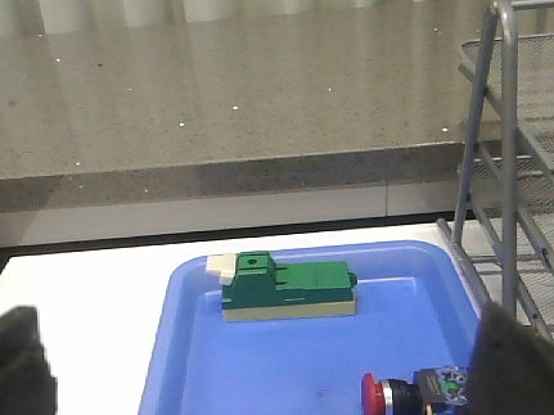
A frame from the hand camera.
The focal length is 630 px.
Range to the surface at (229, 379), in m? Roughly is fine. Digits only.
0.50
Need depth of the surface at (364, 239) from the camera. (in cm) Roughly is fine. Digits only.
65
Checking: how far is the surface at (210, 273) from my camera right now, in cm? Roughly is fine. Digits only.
55
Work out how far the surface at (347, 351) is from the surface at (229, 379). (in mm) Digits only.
98
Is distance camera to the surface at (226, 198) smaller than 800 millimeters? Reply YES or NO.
YES
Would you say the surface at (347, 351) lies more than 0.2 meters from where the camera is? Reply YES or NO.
YES
